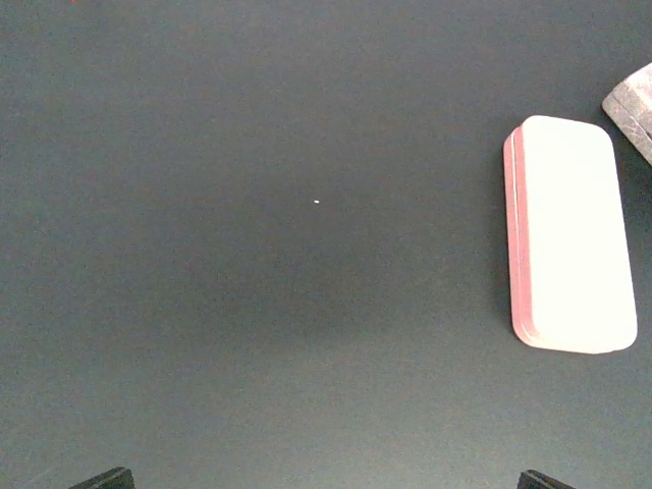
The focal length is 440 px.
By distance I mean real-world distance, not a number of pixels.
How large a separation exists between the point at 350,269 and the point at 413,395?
0.088 m

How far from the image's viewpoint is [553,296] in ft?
0.884

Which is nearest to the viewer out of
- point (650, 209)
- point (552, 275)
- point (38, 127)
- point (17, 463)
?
point (17, 463)

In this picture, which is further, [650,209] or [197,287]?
[650,209]

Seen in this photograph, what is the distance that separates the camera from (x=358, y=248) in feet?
0.979

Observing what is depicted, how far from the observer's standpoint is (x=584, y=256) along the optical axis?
282 millimetres

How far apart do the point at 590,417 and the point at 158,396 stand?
0.267 metres

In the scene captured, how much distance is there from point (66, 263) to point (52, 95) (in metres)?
0.126

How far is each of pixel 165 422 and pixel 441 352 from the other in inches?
6.71

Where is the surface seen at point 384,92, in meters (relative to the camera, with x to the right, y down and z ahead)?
(0.046, -0.118, 0.345)

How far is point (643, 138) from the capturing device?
1.134ft

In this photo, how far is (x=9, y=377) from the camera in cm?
24.5

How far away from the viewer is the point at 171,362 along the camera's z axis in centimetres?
25.9

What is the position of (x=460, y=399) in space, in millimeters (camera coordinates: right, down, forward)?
(84, 96, 273)

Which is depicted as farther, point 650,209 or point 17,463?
point 650,209

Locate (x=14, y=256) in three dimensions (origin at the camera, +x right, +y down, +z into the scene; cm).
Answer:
(-19.0, 0.7, 26.8)

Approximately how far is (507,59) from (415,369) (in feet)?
0.892

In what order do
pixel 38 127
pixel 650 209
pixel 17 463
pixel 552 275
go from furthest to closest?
1. pixel 650 209
2. pixel 38 127
3. pixel 552 275
4. pixel 17 463

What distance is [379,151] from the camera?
1.070ft

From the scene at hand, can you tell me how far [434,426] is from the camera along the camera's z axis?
266 mm

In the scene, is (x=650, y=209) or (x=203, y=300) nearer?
(x=203, y=300)

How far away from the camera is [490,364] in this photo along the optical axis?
0.927 ft
